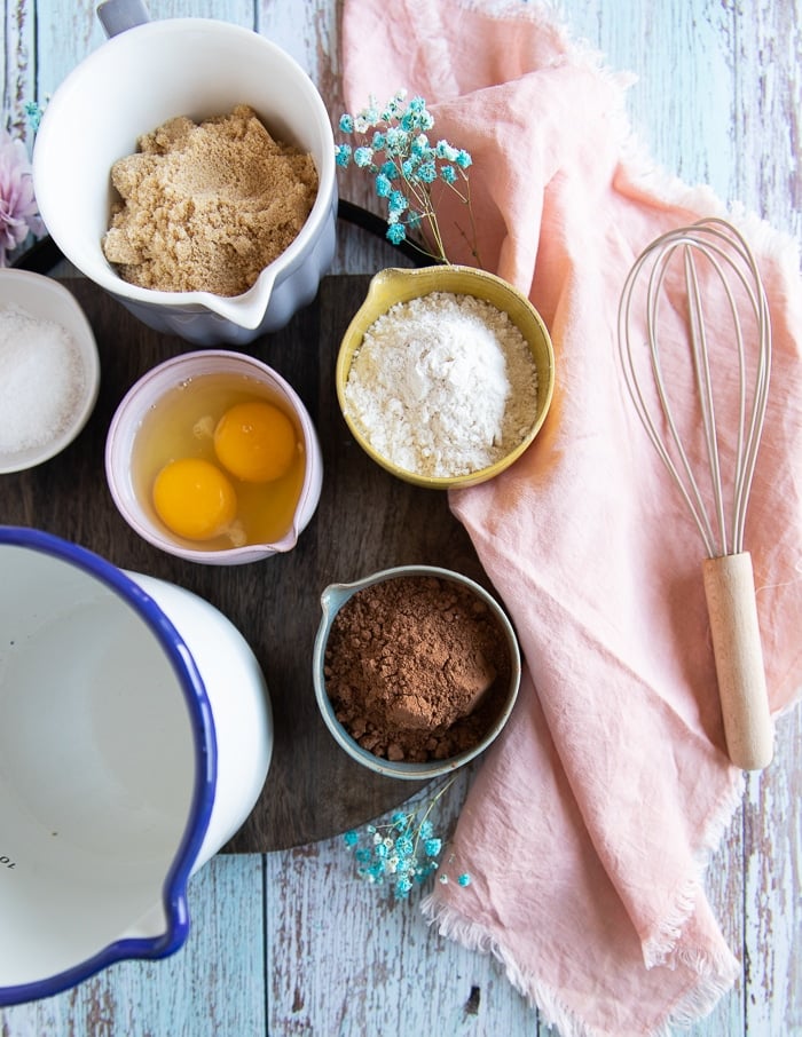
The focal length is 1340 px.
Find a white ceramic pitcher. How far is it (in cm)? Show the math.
Position in the image: (140, 107)
Edges: (105, 4), (264, 333)
Span in the image = √((264 - 105)² + (333 - 4)²) = 365 px
True span ≈ 15.7 cm
Depth = focal length · true span / span in the image = 1340 · 15.7 / 365 = 57.6 cm
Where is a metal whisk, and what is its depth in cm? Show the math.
Position in the image: (720, 443)
Edges: (683, 228), (752, 768)
Span in the image = √((752 - 683)² + (768 - 228)²) = 544 px
True span ≈ 25.8 cm
Depth = focal length · true span / span in the image = 1340 · 25.8 / 544 = 63.6 cm
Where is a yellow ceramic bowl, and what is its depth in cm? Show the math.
Position in the image: (458, 286)
Edges: (399, 268), (511, 462)
Span in the image = √((511 - 399)² + (462 - 268)²) = 224 px
True span ≈ 10.1 cm
Depth = focal length · true span / span in the image = 1340 · 10.1 / 224 = 60.4 cm
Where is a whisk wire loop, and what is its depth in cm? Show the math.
Position in the image: (749, 398)
Edges: (690, 227), (715, 556)
Span in the image = √((715 - 690)² + (556 - 227)²) = 330 px
True span ≈ 15.6 cm
Depth = focal length · true span / span in the image = 1340 · 15.6 / 330 = 63.3 cm
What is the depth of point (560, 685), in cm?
60.5
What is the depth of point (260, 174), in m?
0.589
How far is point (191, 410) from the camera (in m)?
0.620
